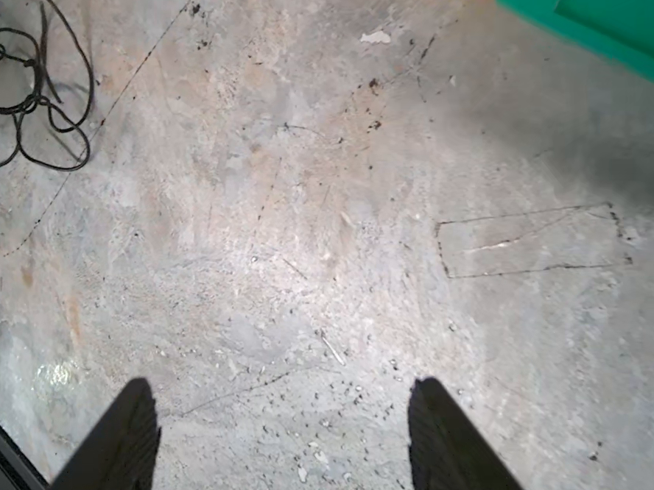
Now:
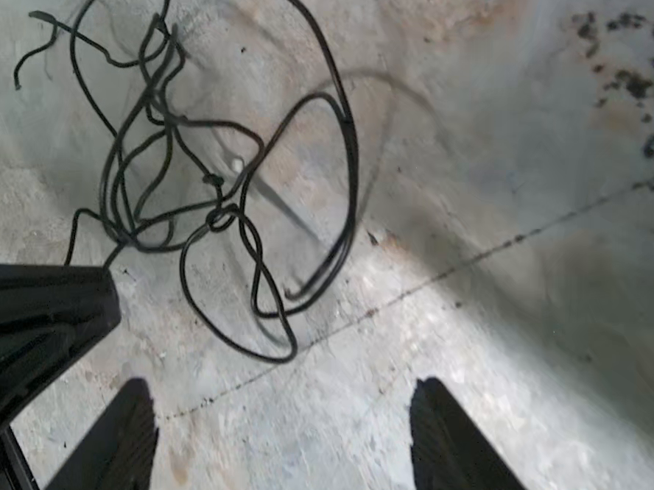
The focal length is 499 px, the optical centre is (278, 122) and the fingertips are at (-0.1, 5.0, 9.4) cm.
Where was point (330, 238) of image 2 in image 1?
[85, 87]
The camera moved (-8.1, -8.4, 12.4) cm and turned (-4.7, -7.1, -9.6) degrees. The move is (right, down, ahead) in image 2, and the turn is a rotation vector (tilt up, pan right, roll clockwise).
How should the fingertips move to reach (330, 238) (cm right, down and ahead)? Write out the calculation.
Match in image 1: (85, 87)
Lens distortion: small
Corrected for the turn = (85, 87) rotated by (4.7, 7.1, 9.6) degrees = (163, 22)
Parallax in y = 22 − 238 = -216 px
Pixels from centre = 22 − 122 = -100 px
Depth = (focal length × move down − pixels from centre × move ahead) ÷ parallax = (499 × (-8.4) − (-100) × 12.4) ÷ (-216) = (-4191.6 − (-1240)) ÷ (-216) = -2951.6 ÷ (-216) = 13.7 cm
Right of the camera ≈ 1.4 cm
Down from the camera ≈ 3.0 cm
From the fingertips = (right, down, depth) − fingertips = (1.4, 3.0, 13.7) − (-0.1, 5.0, 9.4) = (1.5, -2.0, 4.3) cm
Would the fingertips close on that exact spot? no
